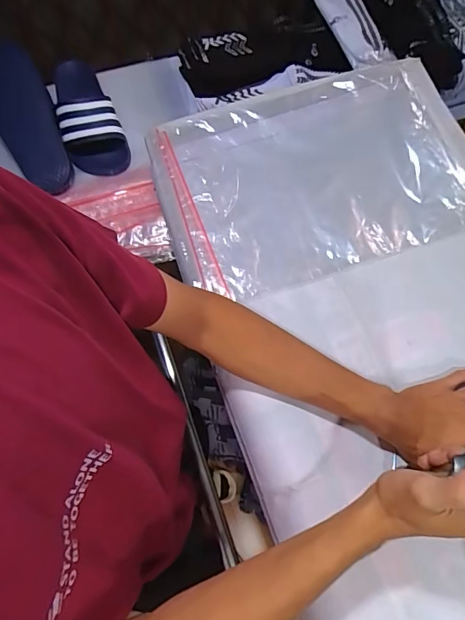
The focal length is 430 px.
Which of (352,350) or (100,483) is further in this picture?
(352,350)

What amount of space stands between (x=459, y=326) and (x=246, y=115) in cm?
42.5

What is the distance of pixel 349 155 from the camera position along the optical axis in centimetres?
65.4

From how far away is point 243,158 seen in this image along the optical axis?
64.0 cm

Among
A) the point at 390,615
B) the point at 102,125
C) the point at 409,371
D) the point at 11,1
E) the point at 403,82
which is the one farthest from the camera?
the point at 11,1

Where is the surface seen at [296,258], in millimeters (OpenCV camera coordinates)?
(87, -70, 589)

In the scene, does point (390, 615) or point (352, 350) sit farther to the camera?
point (352, 350)

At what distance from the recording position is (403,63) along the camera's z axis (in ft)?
2.20

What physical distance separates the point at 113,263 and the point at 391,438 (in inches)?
14.00

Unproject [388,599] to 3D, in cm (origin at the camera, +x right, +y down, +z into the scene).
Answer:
(15.9, 29.6, 44.4)

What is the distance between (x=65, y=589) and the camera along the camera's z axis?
10.83 inches

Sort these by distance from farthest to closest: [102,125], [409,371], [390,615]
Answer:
[102,125] > [409,371] > [390,615]

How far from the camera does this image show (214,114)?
0.65 m

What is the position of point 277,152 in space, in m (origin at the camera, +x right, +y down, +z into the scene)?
(0.067, -0.235, 0.646)

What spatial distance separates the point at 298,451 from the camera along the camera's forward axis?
49.4 cm

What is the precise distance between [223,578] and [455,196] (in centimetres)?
56.1

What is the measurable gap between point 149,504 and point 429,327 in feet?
1.31

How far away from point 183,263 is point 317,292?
7.35 inches

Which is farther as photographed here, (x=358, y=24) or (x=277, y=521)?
(x=358, y=24)

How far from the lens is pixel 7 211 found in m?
0.27

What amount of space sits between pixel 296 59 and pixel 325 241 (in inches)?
15.59

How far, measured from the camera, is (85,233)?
0.33 m

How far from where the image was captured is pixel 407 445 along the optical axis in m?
0.48
